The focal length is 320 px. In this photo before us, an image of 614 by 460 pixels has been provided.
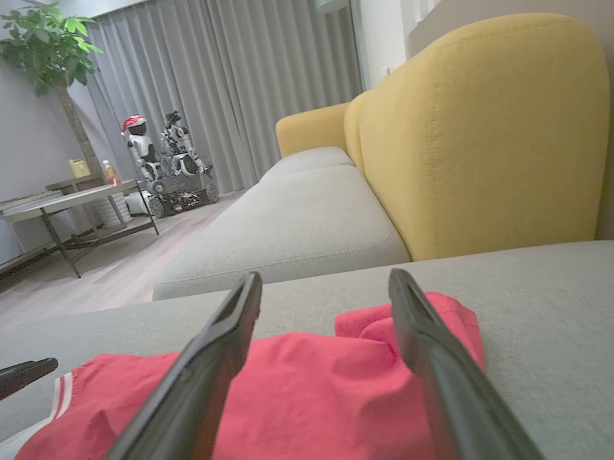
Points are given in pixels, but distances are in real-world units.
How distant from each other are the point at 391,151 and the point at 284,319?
51.5 centimetres

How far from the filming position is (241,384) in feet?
0.65

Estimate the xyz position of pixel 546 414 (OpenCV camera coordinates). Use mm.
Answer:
(151, 116, 179)

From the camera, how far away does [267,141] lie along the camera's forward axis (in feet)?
12.19

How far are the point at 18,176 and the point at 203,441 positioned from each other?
11.346ft

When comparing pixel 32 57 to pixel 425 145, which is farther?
pixel 32 57

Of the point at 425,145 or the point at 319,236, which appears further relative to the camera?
the point at 319,236

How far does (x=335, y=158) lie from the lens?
1.96 metres

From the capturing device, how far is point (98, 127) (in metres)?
3.64

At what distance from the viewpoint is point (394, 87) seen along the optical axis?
0.67 m

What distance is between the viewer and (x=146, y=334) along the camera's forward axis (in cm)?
38.3

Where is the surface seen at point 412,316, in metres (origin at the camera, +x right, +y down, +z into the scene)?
(0.029, 0.024, 0.083)

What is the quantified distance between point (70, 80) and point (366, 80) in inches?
106.69

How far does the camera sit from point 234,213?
991 millimetres

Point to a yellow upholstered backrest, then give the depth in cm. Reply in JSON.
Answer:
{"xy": [487, 128], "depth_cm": 47.2}

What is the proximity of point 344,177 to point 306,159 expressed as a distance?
3.217 ft

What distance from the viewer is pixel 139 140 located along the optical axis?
3476 mm

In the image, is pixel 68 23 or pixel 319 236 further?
pixel 68 23
